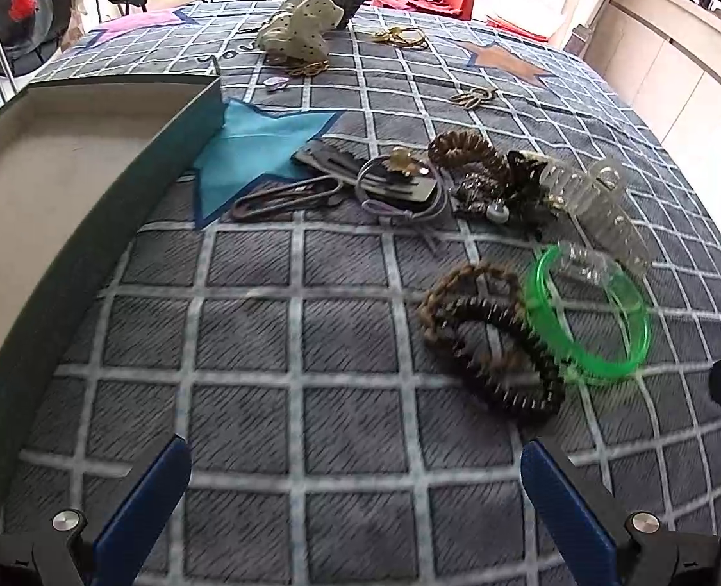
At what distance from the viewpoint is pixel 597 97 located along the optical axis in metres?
0.398

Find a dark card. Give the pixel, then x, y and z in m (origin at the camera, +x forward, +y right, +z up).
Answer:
[401, 190], at (0.204, 0.022, 0.054)

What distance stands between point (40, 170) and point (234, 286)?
7.27 inches

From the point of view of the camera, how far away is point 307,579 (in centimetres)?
10.4

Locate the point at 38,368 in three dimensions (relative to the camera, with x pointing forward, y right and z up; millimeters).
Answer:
(119, -131, -28)

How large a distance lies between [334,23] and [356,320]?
0.293 meters

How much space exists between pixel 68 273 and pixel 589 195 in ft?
0.912

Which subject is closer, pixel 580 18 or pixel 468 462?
pixel 468 462

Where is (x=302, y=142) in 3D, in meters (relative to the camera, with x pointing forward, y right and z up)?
(0.228, -0.035, 0.093)

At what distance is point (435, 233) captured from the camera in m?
0.199

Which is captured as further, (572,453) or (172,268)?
(172,268)

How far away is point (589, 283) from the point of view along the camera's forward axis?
198mm

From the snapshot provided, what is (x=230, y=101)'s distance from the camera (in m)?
0.253

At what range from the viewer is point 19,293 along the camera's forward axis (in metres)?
0.145

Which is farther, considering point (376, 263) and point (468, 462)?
point (376, 263)

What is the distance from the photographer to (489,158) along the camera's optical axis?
0.208m

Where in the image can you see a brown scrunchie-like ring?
(462, 147)

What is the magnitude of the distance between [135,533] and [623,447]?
19.0 cm

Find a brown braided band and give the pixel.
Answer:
[468, 286]

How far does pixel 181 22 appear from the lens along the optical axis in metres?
0.380
